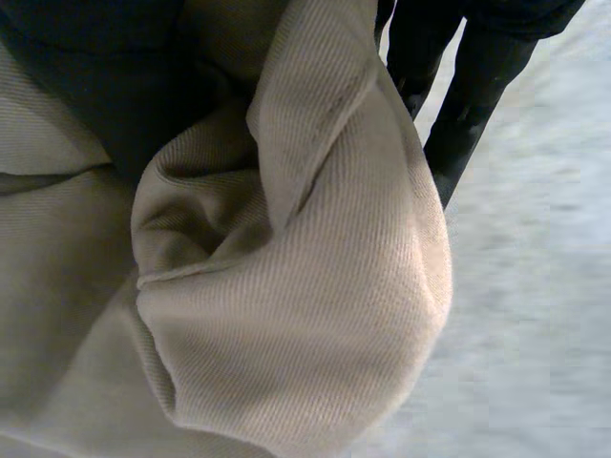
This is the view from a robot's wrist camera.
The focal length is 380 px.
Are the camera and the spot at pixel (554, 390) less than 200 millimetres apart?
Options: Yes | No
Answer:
No
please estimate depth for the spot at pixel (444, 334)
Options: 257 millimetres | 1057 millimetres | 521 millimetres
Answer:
521 millimetres
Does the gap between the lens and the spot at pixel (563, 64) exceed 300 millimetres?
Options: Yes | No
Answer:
Yes
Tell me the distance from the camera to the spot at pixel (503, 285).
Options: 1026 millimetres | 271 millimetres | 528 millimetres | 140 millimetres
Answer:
528 millimetres
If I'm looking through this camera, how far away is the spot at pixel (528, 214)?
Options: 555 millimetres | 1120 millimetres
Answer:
555 millimetres
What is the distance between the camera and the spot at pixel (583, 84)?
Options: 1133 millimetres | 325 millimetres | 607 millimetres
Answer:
607 millimetres
